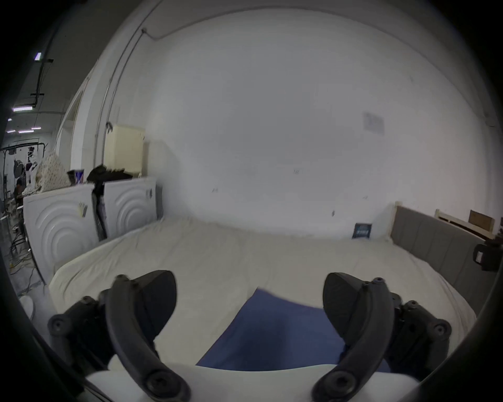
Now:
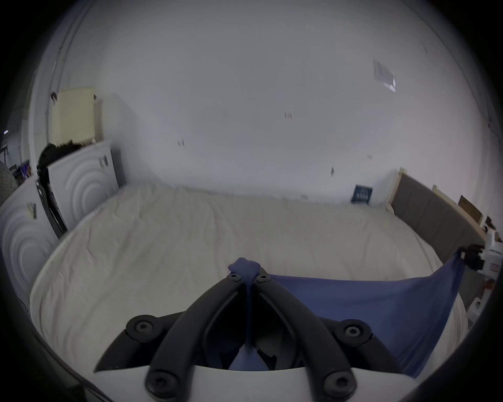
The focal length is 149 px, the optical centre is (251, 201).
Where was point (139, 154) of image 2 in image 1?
[178, 193]
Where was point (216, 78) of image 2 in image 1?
[243, 142]
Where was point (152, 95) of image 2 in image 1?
[194, 148]
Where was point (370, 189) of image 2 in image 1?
[369, 225]
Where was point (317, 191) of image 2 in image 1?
[322, 230]
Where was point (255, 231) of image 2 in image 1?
[269, 254]
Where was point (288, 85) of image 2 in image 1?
[295, 148]
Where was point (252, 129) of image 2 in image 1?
[269, 182]
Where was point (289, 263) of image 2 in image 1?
[291, 272]
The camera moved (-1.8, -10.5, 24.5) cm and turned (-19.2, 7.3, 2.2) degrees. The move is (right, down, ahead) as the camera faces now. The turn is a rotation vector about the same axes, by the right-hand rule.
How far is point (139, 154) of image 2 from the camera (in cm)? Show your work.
Match in image 1: (178, 193)
Lens distortion: too large to triangulate
Depth ~ 88.4 cm
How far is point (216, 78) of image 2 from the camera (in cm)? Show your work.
Match in image 1: (243, 142)
Lens distortion: too large to triangulate
Depth ~ 63.7 cm
